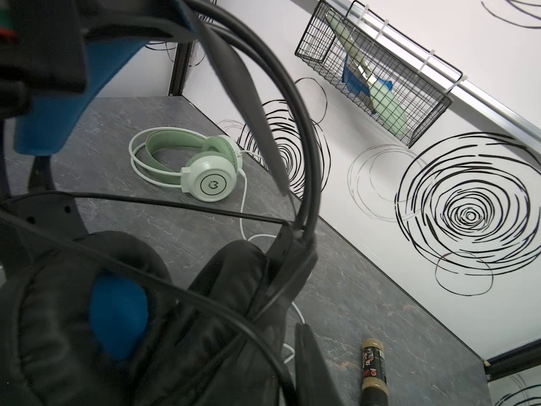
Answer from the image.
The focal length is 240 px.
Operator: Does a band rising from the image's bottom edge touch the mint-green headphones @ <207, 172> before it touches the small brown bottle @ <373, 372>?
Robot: no
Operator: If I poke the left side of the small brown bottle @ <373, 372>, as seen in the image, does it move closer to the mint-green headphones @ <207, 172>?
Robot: no
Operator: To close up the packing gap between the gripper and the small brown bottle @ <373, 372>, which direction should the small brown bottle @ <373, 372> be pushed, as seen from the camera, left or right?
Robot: left
